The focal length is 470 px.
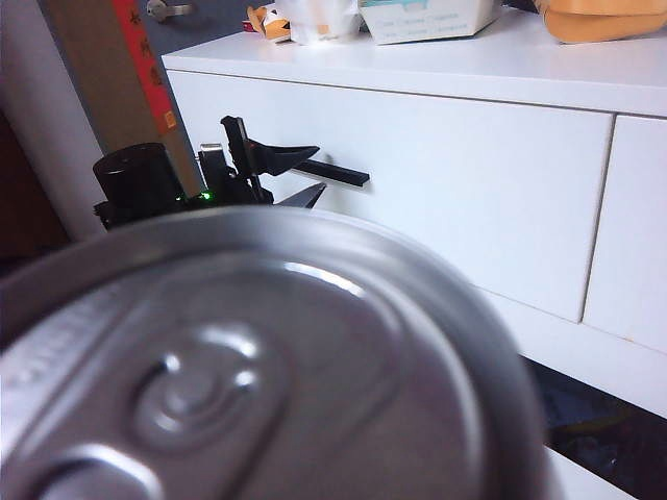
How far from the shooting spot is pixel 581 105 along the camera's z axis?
327 mm

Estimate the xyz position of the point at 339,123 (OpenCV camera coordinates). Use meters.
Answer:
(0.000, -0.132, 0.500)

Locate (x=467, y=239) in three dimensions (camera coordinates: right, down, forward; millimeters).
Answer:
(124, -9, 461)

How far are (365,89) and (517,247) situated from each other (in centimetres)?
20.4

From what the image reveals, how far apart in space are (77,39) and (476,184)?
68.42 inches

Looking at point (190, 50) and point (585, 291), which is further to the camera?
point (190, 50)

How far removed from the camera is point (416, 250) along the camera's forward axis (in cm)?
49.4

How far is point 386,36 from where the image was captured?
1.639 feet

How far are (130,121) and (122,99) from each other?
3.37 inches

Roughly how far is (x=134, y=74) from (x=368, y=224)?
1.667 meters

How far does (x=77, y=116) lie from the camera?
184.2 cm

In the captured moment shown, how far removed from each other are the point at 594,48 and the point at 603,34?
1.5 centimetres

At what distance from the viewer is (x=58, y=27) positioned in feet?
5.231

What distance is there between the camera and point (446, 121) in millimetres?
407

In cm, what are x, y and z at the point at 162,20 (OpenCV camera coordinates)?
(-48.9, -62.9, 131.2)

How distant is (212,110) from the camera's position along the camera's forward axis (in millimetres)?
662

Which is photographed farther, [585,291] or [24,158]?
[24,158]

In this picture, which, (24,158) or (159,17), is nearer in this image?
(159,17)

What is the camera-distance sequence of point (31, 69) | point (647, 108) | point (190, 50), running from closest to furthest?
point (647, 108)
point (190, 50)
point (31, 69)

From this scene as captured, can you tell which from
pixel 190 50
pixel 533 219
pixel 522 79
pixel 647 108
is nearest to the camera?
pixel 647 108

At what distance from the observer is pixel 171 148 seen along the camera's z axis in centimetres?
207.1

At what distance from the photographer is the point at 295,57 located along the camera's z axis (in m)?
0.528

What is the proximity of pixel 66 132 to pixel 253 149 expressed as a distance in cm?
180.9
